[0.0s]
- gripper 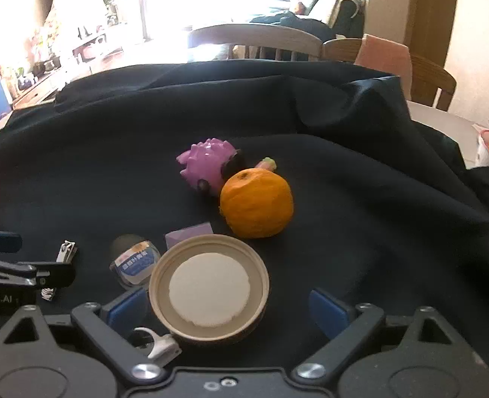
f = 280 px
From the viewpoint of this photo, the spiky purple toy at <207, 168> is 23cm away.
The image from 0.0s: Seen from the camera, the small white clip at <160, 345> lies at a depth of 14cm.
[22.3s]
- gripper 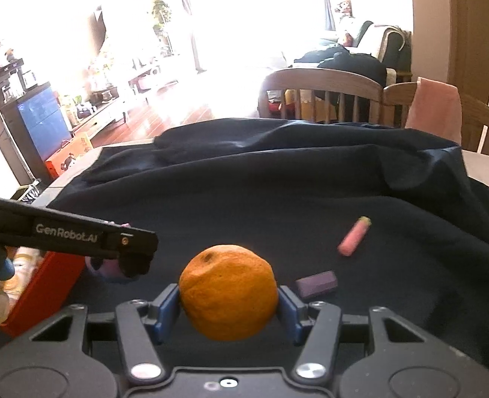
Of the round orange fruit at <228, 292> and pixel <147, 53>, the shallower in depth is the round orange fruit at <228, 292>.
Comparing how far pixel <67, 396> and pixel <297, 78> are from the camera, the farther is pixel <297, 78>.
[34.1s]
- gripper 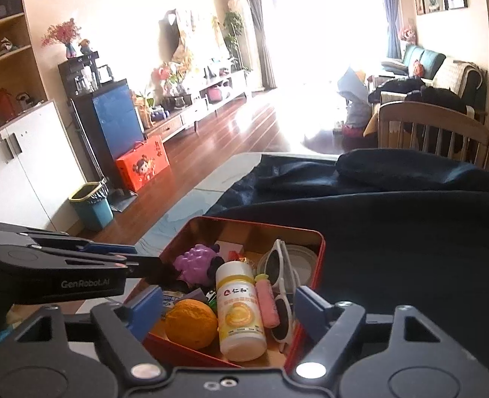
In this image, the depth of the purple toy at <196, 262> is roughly 32cm.
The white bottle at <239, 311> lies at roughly 26cm from the camera.
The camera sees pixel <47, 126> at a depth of 154cm.
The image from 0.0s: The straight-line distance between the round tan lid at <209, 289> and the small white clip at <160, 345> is 5cm.
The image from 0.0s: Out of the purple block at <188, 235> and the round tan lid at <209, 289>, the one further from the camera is the purple block.
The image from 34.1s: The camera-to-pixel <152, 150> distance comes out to 236cm.
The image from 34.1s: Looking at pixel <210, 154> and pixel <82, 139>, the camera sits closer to pixel <82, 139>.
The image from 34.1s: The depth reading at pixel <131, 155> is 213cm.
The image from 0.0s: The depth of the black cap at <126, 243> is 21cm.
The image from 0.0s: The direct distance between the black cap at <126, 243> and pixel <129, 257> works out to 2cm.
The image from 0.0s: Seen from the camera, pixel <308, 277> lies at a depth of 19cm.
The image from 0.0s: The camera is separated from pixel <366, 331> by 7cm.
